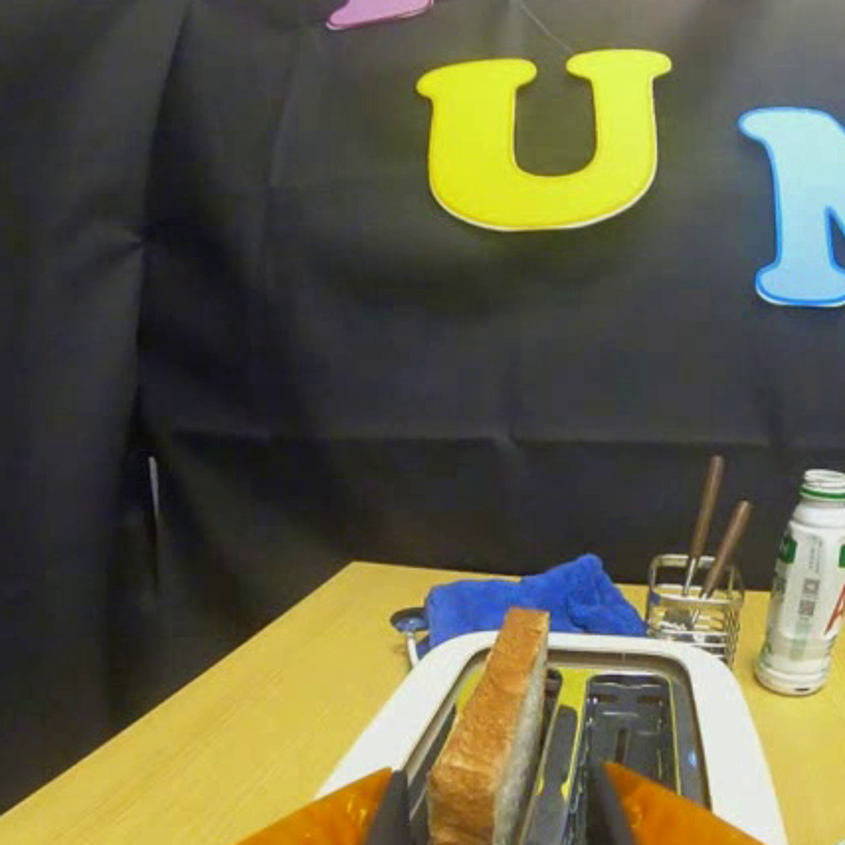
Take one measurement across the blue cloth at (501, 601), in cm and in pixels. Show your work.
True size: about 16.2 cm
Edge pixels: (423, 607), (619, 594)
Size in pixels = sqrt((619 - 423)^2 + (607 - 594)^2) = 196 px
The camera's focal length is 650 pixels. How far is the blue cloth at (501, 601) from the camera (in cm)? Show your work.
Depth = focal length * true size / size in pixels = 650 * 16.2 / 196 = 53.7 cm
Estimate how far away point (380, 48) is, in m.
0.637
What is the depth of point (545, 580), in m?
0.556
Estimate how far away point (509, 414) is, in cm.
72.5
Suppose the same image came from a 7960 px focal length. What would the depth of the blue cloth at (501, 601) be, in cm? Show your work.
Depth = focal length * true size / size in pixels = 7960 * 16.2 / 196 = 657.9 cm
